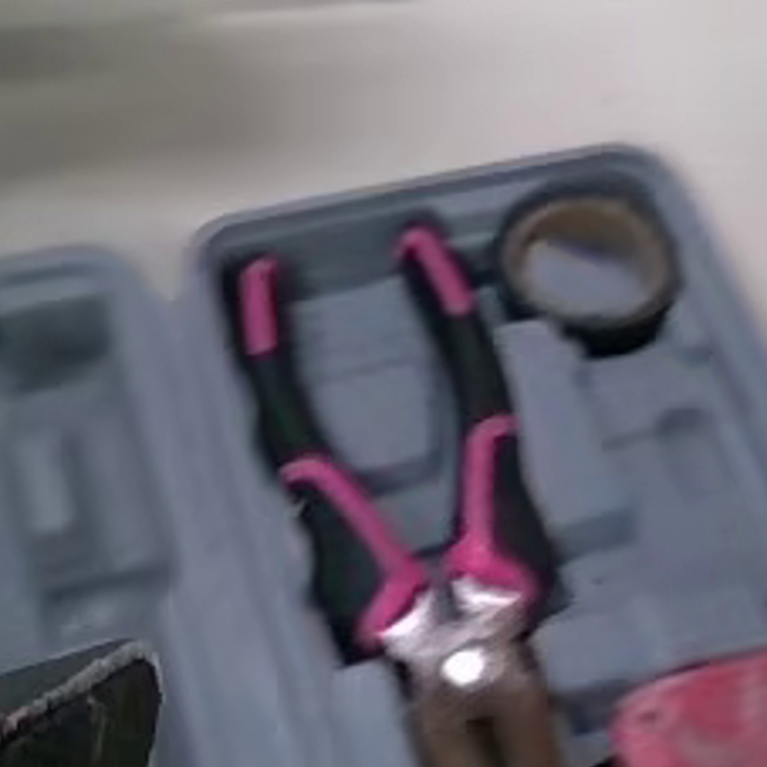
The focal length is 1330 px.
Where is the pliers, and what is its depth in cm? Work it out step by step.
Location: (451, 623)
Edges: (316, 602), (547, 537)
Span in the image = √((547 - 316)² + (602 - 537)²) = 240 px
Real span ≈ 4.9 cm
Distance from the camera = focal length · real span / span in the image = 1330 · 4.9 / 240 = 27.2 cm
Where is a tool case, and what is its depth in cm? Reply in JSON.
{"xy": [76, 495], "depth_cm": 27.6}
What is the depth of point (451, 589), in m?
0.26
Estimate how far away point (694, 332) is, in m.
0.31
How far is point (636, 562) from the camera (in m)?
0.28
